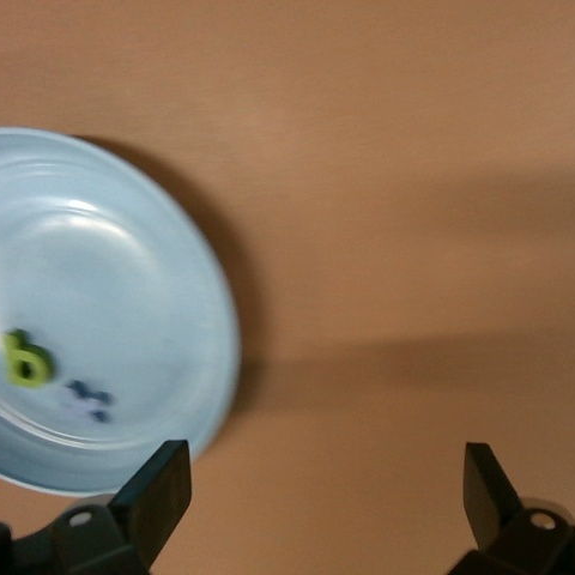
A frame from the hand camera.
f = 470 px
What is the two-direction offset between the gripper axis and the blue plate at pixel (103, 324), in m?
Shift 0.13 meters left and 0.04 meters up.
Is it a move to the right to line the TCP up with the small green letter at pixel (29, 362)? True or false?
False
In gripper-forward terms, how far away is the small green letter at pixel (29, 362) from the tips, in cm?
About 10 centimeters.
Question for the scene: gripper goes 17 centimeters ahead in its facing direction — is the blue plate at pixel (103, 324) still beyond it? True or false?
False
